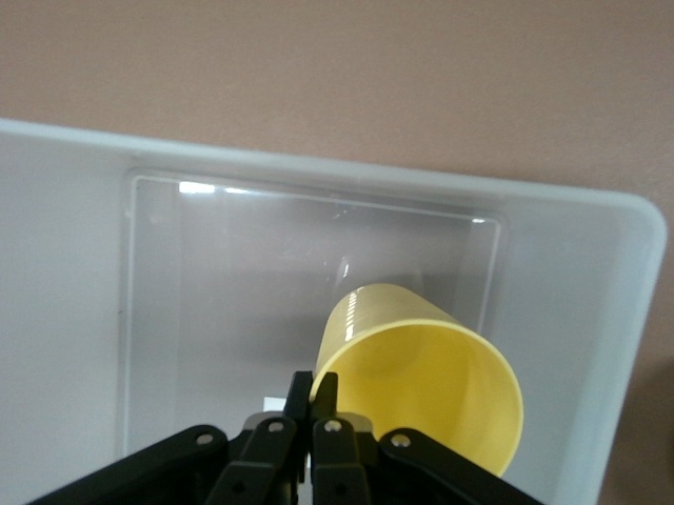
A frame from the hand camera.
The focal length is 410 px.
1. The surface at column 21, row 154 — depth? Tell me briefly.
Looking through the camera, the surface at column 21, row 154 is about 234 mm away.
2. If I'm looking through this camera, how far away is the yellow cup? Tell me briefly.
The z-distance from the camera to the yellow cup is 221 mm.
